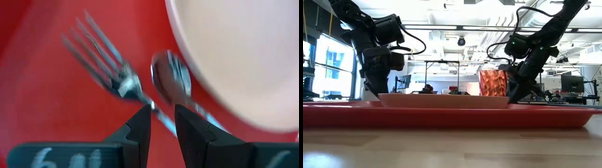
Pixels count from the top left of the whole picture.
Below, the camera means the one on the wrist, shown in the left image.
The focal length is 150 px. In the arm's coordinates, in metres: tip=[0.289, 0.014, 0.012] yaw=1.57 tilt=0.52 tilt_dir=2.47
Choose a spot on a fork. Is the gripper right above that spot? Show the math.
Fork: at (101, 63)
Going straight down, the gripper lands at: (152, 108)
Gap right in the image ≈ -0.044 m
Gap up in the image ≈ 0.037 m
Image right, in the arm's axes = (cos(yaw), sin(yaw)) = (cos(1.57), sin(1.57)) = (0.001, 1.000)
Image up, in the arm's axes = (-sin(yaw), cos(yaw)) = (-1.000, 0.001)
Move = gap right × image right + gap up × image up = -0.044 × (0.001, 1.000) + 0.037 × (-1.000, 0.001) = (-0.037, -0.044) m
Target = tip + move = (0.289, 0.014) + (-0.037, -0.044) = (0.252, -0.030) m
Length of the move = √((-0.037)² + (-0.044)²) = 0.057 m
Lined up (within 0.02 m)? 0.057 ≥ 0.02, so no
